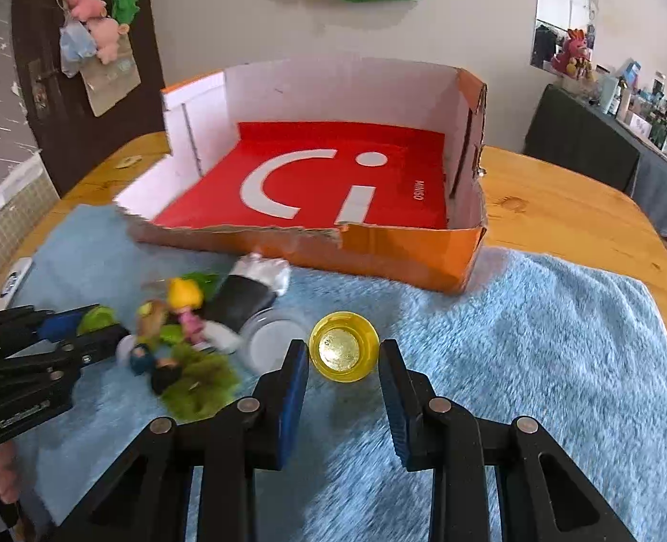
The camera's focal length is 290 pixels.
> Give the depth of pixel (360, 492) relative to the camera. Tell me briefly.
In this image, the depth of pixel (360, 492) is roughly 4.0 in.
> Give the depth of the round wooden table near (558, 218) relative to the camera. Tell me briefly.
In this image, the depth of the round wooden table near (558, 218) is roughly 9.2 in.
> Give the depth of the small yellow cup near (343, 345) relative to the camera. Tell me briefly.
In this image, the depth of the small yellow cup near (343, 345) is roughly 4.7 in.
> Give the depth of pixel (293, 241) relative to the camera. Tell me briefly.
In this image, the depth of pixel (293, 241) is roughly 6.4 in.
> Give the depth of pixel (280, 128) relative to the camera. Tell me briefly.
In this image, the depth of pixel (280, 128) is roughly 12.8 in.
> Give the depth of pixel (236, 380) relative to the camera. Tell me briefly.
In this image, the depth of pixel (236, 380) is roughly 5.1 in.
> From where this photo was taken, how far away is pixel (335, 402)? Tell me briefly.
Pixel (335, 402) appears at a camera distance of 5.3 in.
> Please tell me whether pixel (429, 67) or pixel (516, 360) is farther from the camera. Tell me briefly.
Of pixel (429, 67) and pixel (516, 360), the camera is farther from pixel (429, 67).
